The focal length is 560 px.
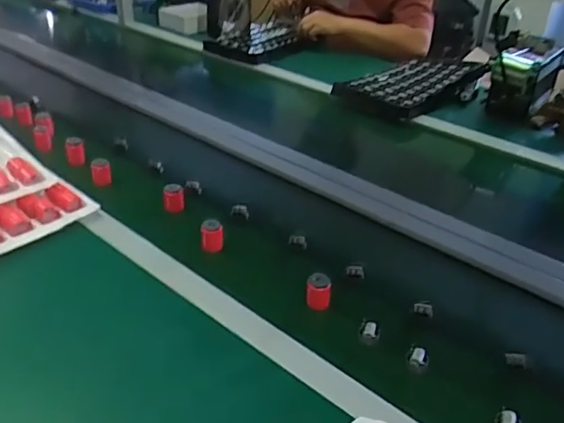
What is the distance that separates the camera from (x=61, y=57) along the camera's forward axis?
6.841 ft

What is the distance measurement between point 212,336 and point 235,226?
0.802 ft

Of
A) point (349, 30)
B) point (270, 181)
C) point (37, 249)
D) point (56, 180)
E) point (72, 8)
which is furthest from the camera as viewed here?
point (72, 8)

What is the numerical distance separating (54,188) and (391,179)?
3.063 ft

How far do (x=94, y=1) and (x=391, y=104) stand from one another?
1254 millimetres

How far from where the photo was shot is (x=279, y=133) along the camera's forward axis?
7.498ft

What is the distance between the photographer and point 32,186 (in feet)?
2.89

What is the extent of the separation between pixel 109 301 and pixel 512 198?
1172mm

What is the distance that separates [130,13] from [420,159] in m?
1.07

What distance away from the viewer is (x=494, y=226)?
1646mm

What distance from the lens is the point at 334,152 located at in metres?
2.06

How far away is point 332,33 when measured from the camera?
1650 mm

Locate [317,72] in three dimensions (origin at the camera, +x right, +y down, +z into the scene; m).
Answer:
(0.107, -0.424, 1.712)

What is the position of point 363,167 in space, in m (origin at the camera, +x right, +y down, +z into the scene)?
(0.280, -0.150, 1.939)

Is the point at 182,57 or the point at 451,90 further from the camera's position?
the point at 182,57

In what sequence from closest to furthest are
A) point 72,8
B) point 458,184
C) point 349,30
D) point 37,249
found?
point 37,249 < point 458,184 < point 349,30 < point 72,8

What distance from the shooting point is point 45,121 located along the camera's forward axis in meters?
1.11

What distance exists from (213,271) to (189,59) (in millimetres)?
1014

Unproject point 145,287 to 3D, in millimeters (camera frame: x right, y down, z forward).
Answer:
(-187, 103, 771)

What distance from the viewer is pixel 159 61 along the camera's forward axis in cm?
201.2

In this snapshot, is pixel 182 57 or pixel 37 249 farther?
pixel 182 57

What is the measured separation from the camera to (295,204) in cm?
146.7

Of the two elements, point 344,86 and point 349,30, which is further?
point 349,30
